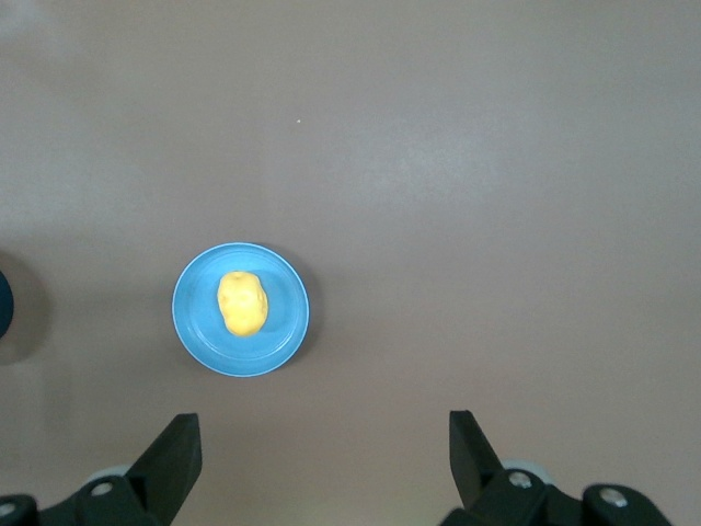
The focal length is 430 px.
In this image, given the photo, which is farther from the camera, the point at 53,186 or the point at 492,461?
the point at 53,186

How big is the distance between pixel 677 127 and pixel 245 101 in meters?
0.610

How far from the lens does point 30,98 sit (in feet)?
1.957

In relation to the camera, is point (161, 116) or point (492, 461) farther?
point (161, 116)

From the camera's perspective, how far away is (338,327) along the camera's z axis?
0.635 metres

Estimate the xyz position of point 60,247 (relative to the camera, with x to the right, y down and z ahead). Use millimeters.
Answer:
(-434, -26, 624)

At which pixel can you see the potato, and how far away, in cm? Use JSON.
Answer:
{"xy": [242, 305], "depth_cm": 58.2}

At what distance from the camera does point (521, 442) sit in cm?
65.5

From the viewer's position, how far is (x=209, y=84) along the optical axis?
0.592 metres

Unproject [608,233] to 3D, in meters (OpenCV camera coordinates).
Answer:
(0.372, -0.045, 0.614)

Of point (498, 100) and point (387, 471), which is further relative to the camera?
point (387, 471)

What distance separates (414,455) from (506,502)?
61.6 cm

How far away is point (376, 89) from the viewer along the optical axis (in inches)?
23.26

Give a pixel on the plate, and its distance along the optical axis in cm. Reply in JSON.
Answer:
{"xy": [279, 335], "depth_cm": 62.4}

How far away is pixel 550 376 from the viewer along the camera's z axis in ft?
2.106

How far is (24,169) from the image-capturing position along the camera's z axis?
610 millimetres

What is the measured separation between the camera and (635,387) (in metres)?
0.642

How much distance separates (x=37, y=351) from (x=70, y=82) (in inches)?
15.83

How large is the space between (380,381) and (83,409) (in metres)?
0.463
